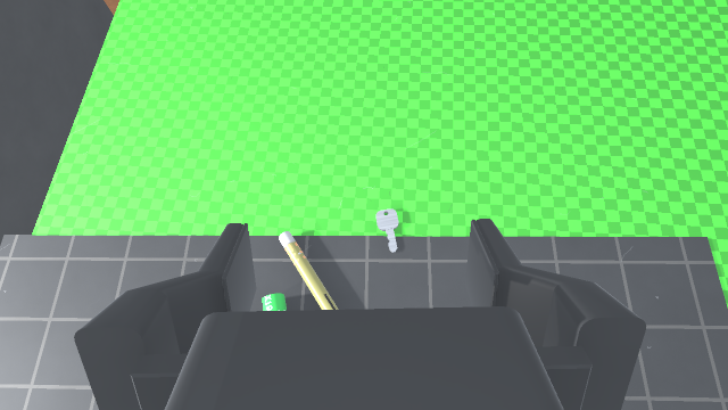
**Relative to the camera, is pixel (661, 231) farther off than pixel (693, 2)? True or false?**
False

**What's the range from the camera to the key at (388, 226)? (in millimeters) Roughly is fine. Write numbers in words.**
Four hundred thirty-three millimetres

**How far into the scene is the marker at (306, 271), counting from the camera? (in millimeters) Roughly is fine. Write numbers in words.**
Four hundred eleven millimetres

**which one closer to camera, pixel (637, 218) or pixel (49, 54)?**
Pixel (637, 218)

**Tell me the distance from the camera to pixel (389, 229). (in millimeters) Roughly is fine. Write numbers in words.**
Four hundred thirty-two millimetres

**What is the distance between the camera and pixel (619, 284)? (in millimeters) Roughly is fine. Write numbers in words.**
Four hundred six millimetres

